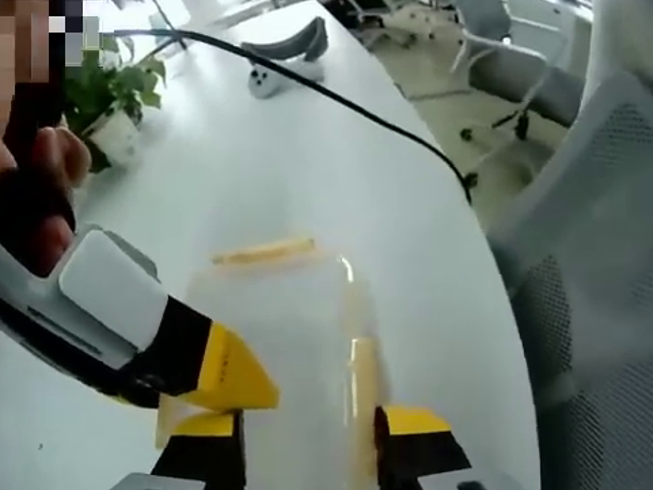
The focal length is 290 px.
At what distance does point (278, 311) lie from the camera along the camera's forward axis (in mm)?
220

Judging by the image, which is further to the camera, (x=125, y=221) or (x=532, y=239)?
(x=125, y=221)

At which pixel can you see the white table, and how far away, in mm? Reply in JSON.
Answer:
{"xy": [272, 179], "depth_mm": 309}

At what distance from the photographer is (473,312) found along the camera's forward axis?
0.184m

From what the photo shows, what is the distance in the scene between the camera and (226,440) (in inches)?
2.75

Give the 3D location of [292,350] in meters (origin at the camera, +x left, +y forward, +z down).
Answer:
(0.024, 0.200, 0.077)

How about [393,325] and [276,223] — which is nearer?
[393,325]

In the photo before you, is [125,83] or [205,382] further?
[125,83]

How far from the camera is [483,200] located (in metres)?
1.120

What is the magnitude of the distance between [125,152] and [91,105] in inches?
5.07

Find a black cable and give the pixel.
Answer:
[326, 91]

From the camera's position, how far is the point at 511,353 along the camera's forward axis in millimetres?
160

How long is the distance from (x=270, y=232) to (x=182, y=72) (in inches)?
36.88

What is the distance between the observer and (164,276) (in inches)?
10.77

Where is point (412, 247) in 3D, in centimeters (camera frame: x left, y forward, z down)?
(-6.8, 22.4, 0.1)

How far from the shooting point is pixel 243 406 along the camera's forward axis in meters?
0.088

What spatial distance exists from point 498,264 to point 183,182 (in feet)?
1.265

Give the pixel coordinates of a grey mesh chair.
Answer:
(625, 288)

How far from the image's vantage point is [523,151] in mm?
1180

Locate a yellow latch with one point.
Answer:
(265,250)

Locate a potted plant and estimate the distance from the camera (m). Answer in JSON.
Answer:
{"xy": [116, 98], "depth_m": 0.406}

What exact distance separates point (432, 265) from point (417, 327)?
0.051m

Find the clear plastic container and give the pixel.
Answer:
(292, 397)
